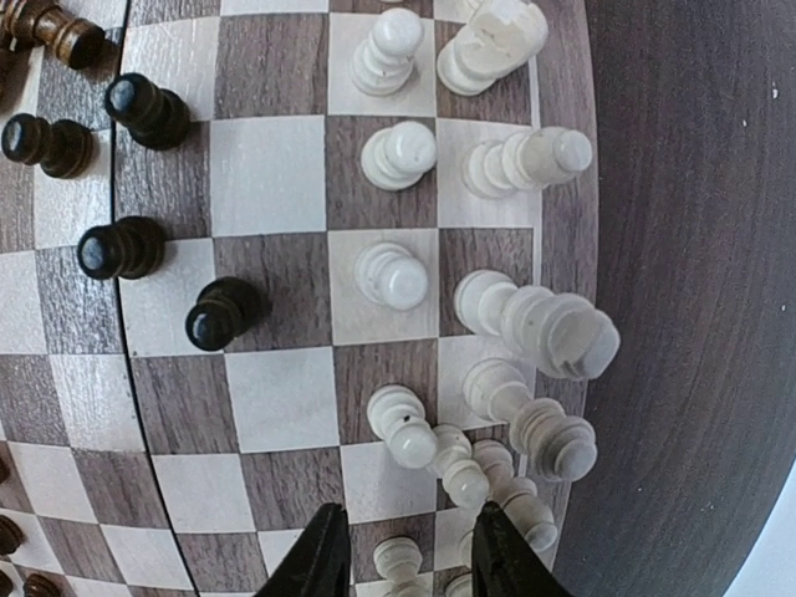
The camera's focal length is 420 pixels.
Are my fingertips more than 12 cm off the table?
Nope.
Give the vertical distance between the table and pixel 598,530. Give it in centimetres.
0.0 cm.
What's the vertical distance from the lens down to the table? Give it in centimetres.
13.4 cm.
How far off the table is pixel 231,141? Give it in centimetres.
2.5 cm.
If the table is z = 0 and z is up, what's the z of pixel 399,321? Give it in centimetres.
2.5 cm.
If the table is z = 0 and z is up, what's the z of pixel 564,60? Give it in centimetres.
2.5 cm.
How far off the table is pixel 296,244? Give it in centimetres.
2.5 cm.
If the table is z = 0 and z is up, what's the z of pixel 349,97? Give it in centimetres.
2.5 cm.
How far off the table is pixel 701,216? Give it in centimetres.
0.0 cm.
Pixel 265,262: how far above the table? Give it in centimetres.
2.5 cm.
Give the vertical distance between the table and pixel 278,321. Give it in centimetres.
2.5 cm.
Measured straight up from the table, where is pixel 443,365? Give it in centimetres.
2.5 cm.
